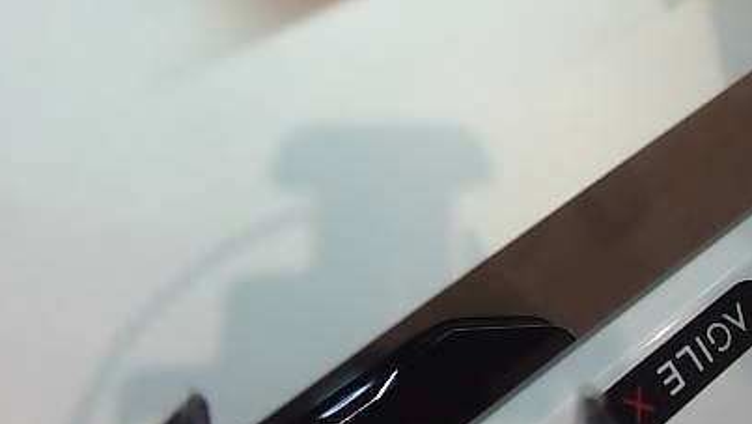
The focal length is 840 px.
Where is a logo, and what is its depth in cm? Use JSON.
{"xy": [655, 391], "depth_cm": 39.1}
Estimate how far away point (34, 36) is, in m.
0.351
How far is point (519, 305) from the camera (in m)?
0.391
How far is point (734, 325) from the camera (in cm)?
41.8
